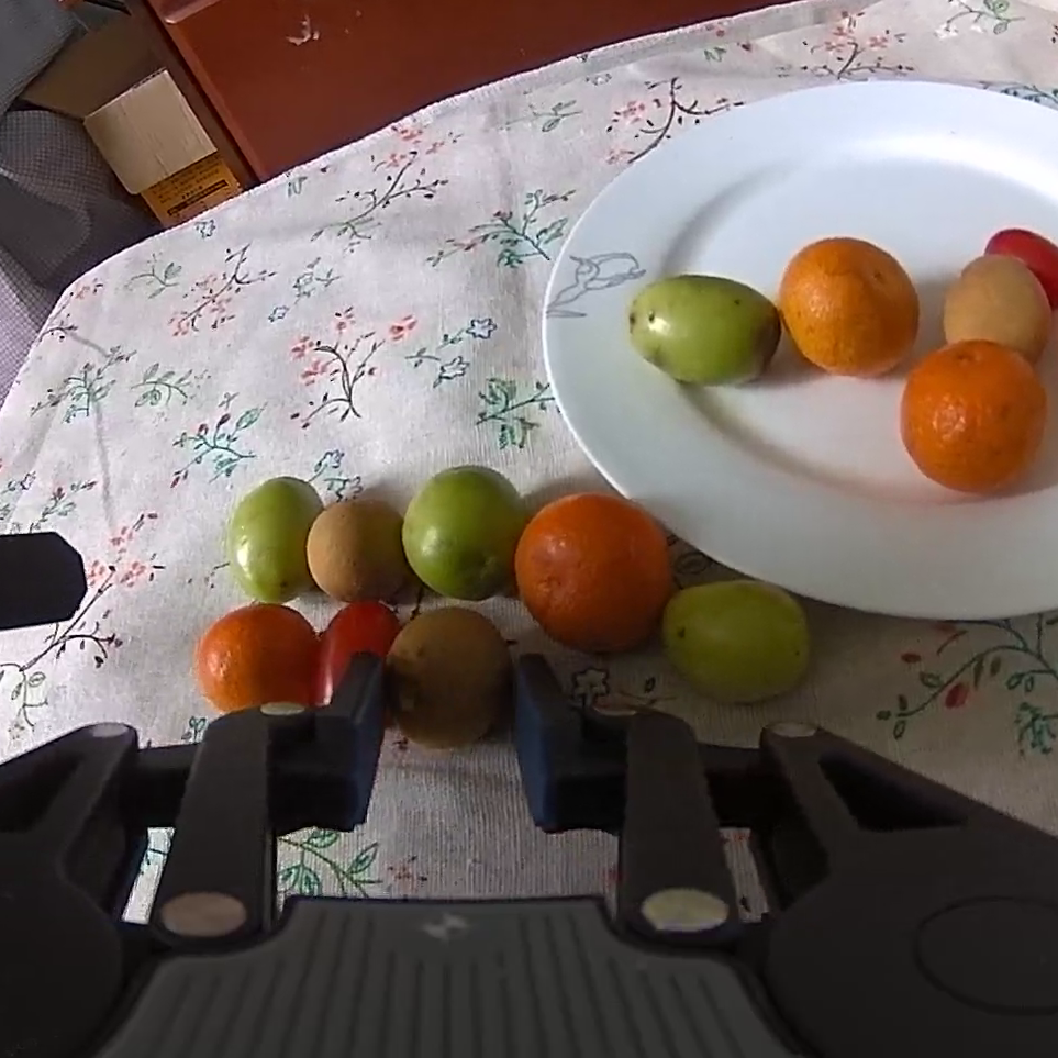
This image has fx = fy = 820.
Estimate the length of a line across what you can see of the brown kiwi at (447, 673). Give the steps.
Real size ≈ 2.7 cm
Edge pixels: (447, 607), (447, 747)
Size in pixels = 747 - 607 = 140 px
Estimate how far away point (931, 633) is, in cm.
13.8
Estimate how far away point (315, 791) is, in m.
0.094
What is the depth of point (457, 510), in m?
0.180
